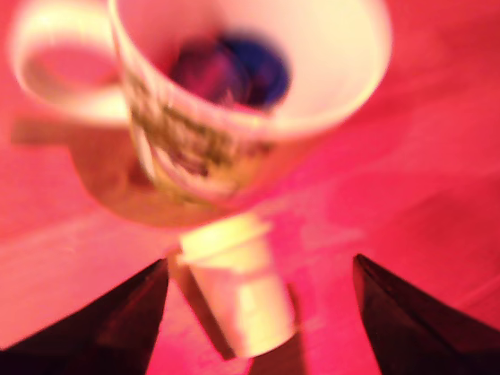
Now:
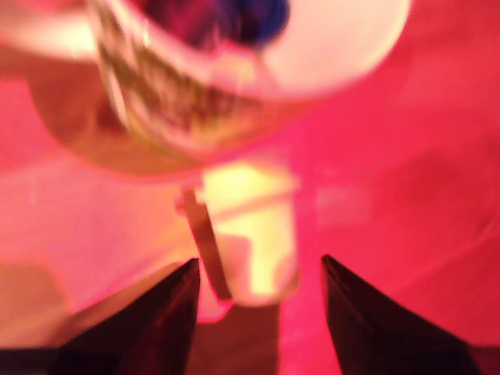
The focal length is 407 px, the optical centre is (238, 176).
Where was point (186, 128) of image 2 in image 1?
[205, 174]
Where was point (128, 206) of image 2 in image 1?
[155, 254]
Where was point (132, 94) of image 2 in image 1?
[158, 147]
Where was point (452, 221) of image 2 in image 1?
[469, 260]
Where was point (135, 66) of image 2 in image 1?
[160, 122]
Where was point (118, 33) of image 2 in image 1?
[146, 95]
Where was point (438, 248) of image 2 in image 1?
[458, 287]
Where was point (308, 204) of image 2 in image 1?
[324, 248]
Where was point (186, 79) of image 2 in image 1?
[202, 127]
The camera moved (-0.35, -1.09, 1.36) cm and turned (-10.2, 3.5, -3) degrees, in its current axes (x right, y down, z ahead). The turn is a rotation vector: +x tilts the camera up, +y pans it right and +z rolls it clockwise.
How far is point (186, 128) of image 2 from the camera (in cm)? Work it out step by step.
Match in image 1: (205, 174)
Lens distortion: small
With the camera's turn undone = (205, 174) rotated by (10.2, -3.5, 3) degrees = (181, 98)
Disparity in y = 98 - 128 = -30 px
Pixels from centre = 98 - 176 = -78 px
Depth = (focal length * move down - pixels from centre * move ahead) / disparity = (407 * (-1.09) - (-78) * 1.36) / (-30) = (-443.63 - (-106.08)) / (-30) = -337.55 / (-30) = 11.3 cm
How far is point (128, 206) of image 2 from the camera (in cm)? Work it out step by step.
Match in image 1: (155, 254)
Lens distortion: small
With the camera's turn undone = (155, 254) rotated by (10.2, -3.5, 3) degrees = (128, 176)
Disparity in y = 176 - 206 = -30 px
Pixels from centre = 176 - 176 = 0 px
Depth = (focal length * move down - pixels from centre * move ahead) / disparity = (407 * (-1.09) - 0 * 1.36) / (-30) = (-443.63 - 0) / (-30) = -443.63 / (-30) = 14.8 cm
